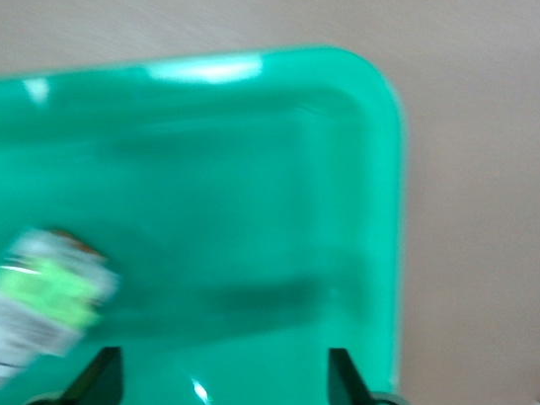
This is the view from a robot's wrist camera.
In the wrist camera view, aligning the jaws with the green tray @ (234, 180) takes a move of 0 cm right and 8 cm up.
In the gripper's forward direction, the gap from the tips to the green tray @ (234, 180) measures 2 cm.
